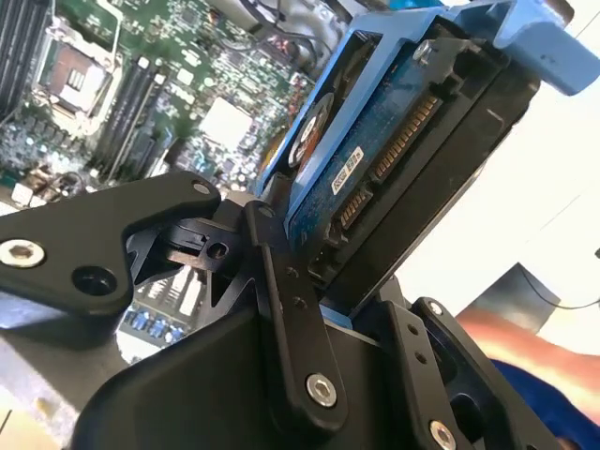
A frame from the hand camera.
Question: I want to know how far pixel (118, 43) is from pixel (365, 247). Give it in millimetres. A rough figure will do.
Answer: 409

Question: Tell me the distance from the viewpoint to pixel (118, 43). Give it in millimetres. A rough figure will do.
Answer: 393

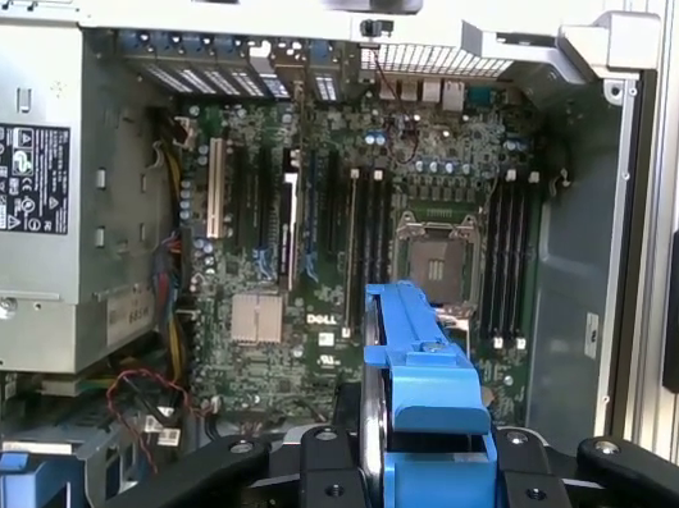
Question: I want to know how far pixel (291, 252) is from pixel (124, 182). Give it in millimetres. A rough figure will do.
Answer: 132

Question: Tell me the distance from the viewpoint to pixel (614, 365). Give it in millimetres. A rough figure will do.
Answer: 325

